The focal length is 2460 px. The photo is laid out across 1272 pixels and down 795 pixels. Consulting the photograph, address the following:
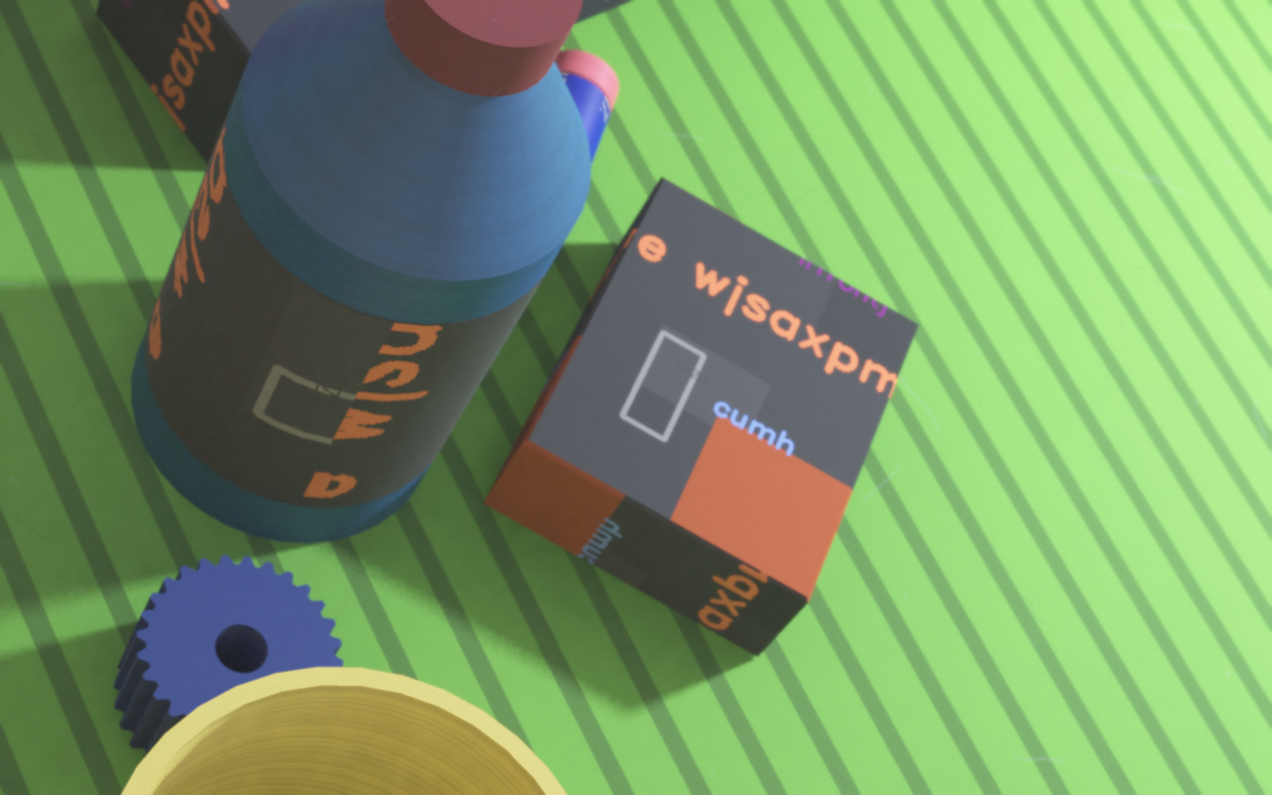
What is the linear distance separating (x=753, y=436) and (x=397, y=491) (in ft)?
0.25

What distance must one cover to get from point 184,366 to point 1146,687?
22.9 cm

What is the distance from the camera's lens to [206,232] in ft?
1.45

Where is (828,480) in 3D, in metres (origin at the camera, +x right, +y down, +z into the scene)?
(0.040, 0.017, 0.514)

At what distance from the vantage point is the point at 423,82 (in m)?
0.40

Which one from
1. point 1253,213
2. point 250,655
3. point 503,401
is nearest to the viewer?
point 250,655

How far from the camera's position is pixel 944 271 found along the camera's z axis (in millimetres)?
595

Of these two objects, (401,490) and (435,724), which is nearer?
(435,724)

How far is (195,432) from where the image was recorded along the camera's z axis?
47.2 centimetres

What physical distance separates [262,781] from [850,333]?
0.19 metres

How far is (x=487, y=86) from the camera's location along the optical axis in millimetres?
400

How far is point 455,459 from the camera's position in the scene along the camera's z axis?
0.52 meters

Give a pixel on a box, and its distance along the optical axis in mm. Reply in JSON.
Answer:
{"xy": [708, 419], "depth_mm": 511}

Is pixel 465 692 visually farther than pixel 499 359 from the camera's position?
No

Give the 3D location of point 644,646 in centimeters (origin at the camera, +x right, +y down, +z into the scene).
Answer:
(0.2, 5.1, 50.9)

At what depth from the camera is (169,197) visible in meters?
0.52

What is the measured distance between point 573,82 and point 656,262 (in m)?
0.06

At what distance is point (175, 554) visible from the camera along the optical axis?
0.48m
